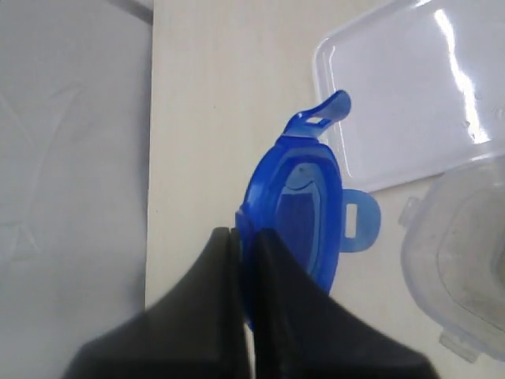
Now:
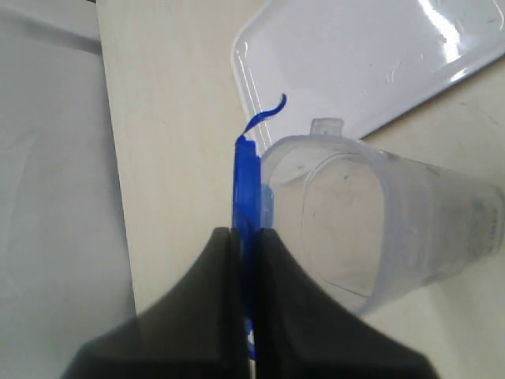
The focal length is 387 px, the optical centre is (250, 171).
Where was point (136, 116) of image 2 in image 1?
[184, 95]
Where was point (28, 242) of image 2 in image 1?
[53, 201]
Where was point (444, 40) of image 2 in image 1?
out of view
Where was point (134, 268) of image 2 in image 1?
[152, 249]
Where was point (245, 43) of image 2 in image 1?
[333, 46]
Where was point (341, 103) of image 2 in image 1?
[440, 129]
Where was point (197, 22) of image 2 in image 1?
[277, 14]
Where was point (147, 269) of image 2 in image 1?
[168, 253]
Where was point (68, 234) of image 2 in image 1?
[92, 200]
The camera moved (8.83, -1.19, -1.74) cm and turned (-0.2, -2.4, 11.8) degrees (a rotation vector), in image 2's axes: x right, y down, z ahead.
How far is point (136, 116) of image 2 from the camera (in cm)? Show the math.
Same point in image 1: (184, 95)
Lens distortion: small
Without the rotation = (184, 95) rotated by (0.2, 2.4, -11.8) degrees = (186, 107)
Disparity in x = 186 - 136 = 50 px
Pixels from centre = 186 - 250 = -64 px
Depth = (focal length · move right - pixels from centre · move ahead) / disparity = (387 · 8.83 - (-64) · (-1.74)) / 50 = (3417.21 - 111.36) / 50 = 3305.85 / 50 = 66.1 cm
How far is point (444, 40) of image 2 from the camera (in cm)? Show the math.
Same point in image 1: out of view, so can't triangulate
Estimated depth ≈ 29.4 cm
